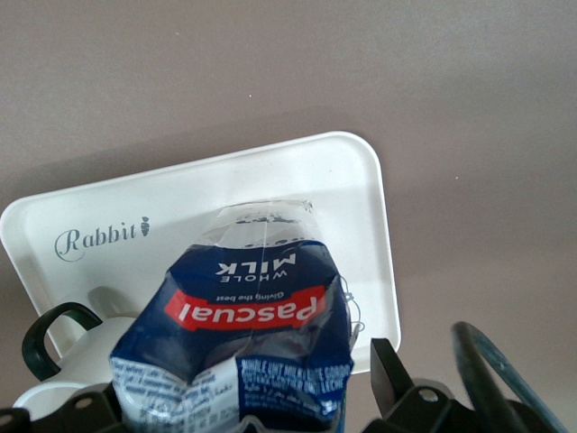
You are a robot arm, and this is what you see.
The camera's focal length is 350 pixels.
**Question:** In order to align with the tray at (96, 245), should the arm translate left or right?
**Answer:** left

**Question:** What advance is still needed to bring the fingertips level with the tray, in meters?
**Answer:** 0.132 metres

